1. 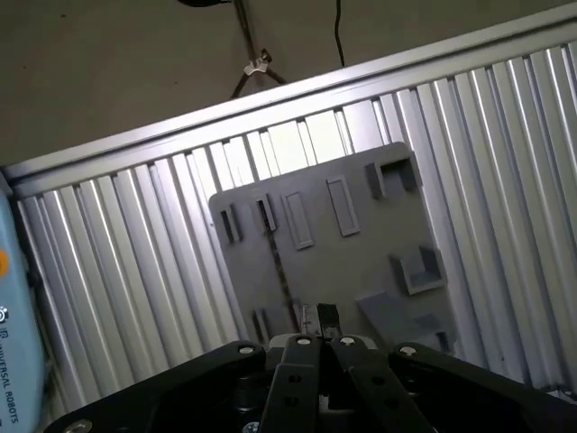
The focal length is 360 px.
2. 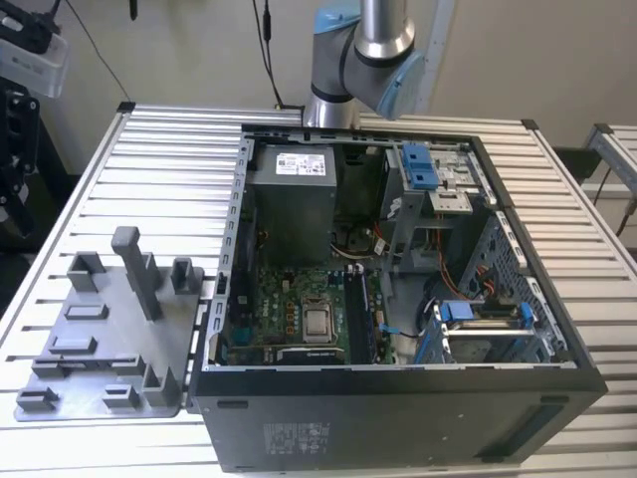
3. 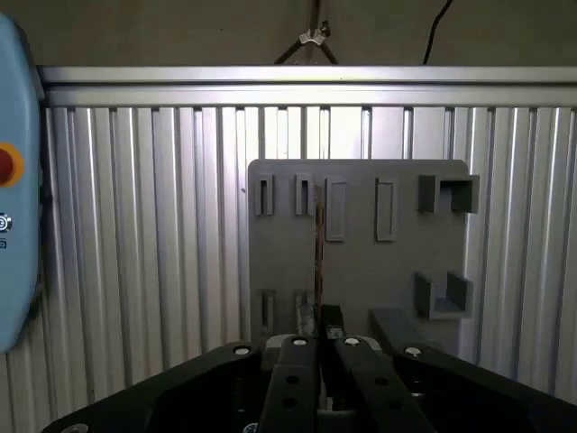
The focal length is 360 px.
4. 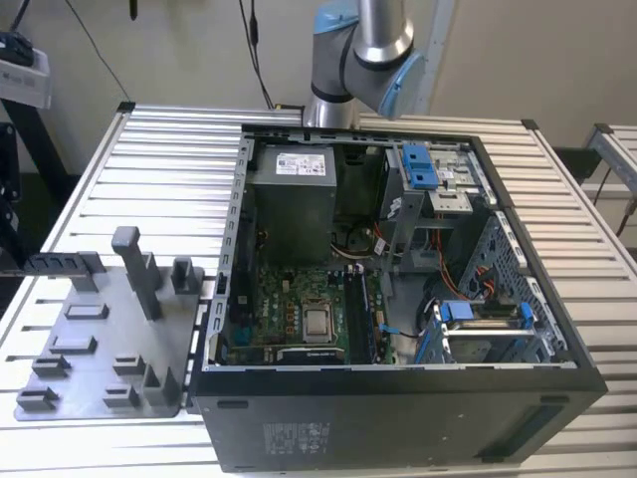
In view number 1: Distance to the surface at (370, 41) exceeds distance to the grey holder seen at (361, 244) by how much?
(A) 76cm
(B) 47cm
(A) 76cm
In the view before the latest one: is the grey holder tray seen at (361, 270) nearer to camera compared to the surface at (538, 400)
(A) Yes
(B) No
(B) No
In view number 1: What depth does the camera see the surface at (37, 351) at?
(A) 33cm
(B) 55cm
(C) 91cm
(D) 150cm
(A) 33cm
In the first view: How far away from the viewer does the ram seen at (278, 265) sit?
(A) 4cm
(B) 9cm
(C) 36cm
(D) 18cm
(C) 36cm
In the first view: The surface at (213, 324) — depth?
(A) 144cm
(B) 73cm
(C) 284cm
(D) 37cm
(D) 37cm
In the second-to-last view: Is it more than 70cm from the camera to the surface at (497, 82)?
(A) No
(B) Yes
(A) No
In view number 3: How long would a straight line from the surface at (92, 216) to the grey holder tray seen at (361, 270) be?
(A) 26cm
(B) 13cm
(A) 26cm
